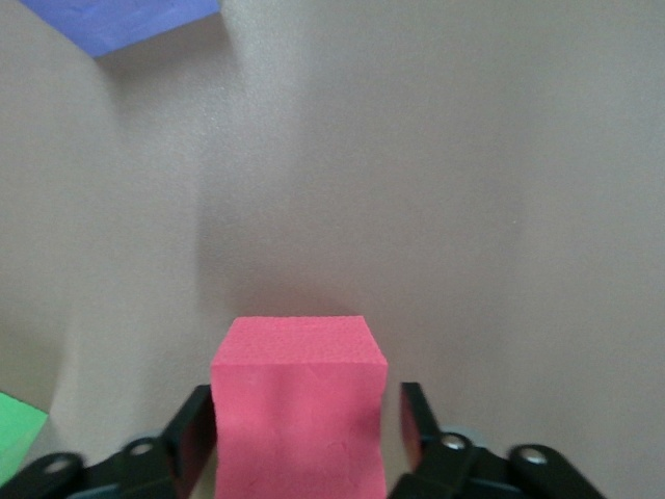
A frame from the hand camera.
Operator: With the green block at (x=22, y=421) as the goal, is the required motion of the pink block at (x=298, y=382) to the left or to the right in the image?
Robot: Left.
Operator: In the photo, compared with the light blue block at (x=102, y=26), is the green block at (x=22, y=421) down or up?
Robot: Down.
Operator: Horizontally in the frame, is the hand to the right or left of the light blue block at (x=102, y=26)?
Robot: Right.
